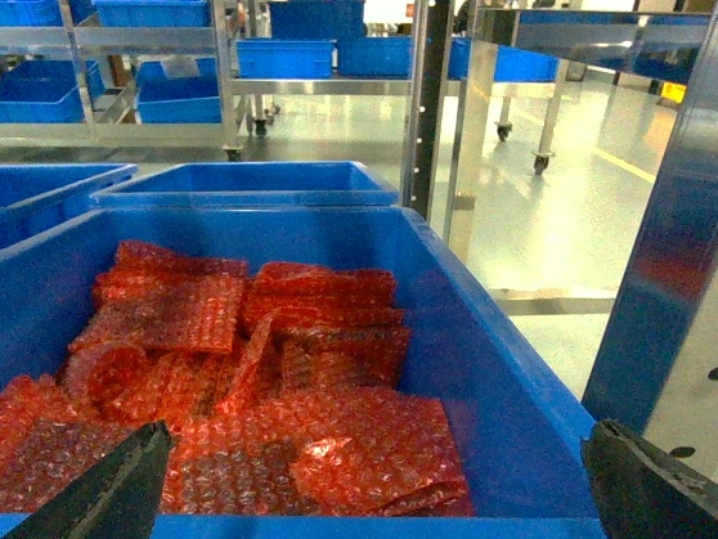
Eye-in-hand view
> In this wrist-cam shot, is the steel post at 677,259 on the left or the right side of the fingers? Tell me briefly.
I'd say right.
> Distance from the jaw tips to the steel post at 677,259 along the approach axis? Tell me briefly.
0.13 m along the approach axis.
